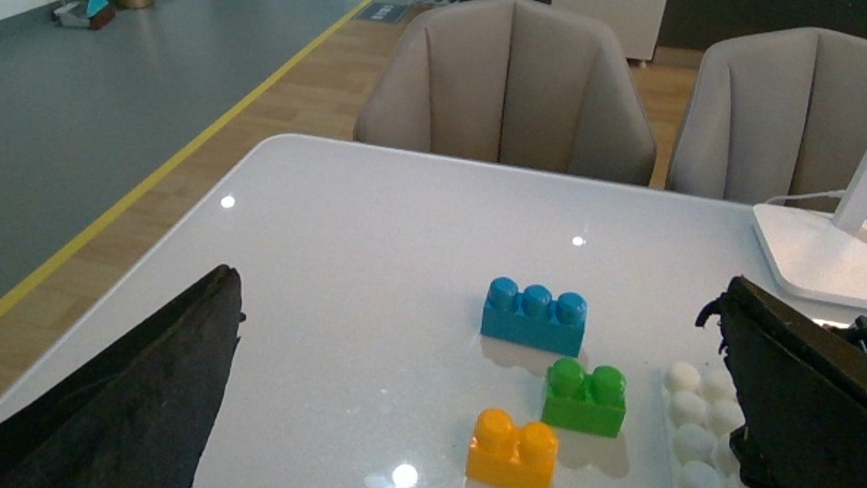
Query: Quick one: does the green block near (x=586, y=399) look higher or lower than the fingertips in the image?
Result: The green block near (x=586, y=399) is lower in the image.
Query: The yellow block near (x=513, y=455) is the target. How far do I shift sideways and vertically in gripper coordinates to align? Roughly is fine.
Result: In the end effector's frame, pointing the fingers straight at the yellow block near (x=513, y=455) calls for a shift of 57 mm right and 321 mm down.
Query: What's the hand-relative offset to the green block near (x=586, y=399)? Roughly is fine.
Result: The fingertips need to go 123 mm right, 324 mm down and 234 mm forward.
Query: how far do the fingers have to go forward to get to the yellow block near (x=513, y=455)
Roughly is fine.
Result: Approximately 183 mm.
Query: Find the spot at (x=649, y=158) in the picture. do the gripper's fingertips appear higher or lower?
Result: The gripper's fingertips are lower in the picture.
